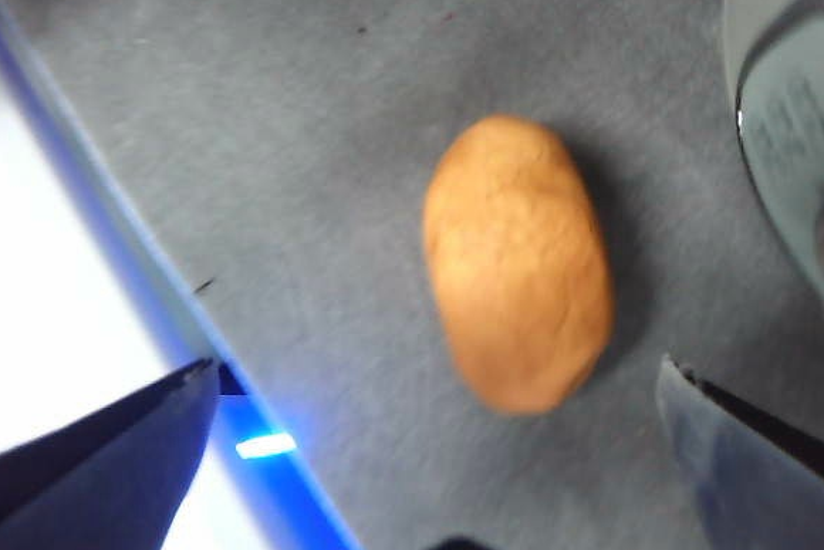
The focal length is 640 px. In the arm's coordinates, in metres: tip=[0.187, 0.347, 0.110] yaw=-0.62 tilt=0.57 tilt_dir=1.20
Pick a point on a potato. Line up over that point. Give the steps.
Potato: at (519, 262)
Going straight down, the gripper lands at: (479, 374)
Error right in the picture ~ 0.013 m
Error up in the picture ~ 0.032 m
Picture right, in the arm's axes = (cos(yaw), sin(yaw)) = (cos(-0.62), sin(-0.62)) = (0.814, -0.581)
Picture up, in the arm's axes = (-sin(yaw), cos(yaw)) = (0.581, 0.814)
Move = error right * picture right + error up * picture up = 0.013 * (0.814, -0.581) + 0.032 * (0.581, 0.814) = (0.029, 0.018) m
New position = tip + move = (0.187, 0.347) + (0.029, 0.018) = (0.216, 0.365) m
Distance to move = sqrt(0.029**2 + 0.018**2) = 0.034 m
Lined up before moving (within 0.02 m)? 0.034 >= 0.02, so no
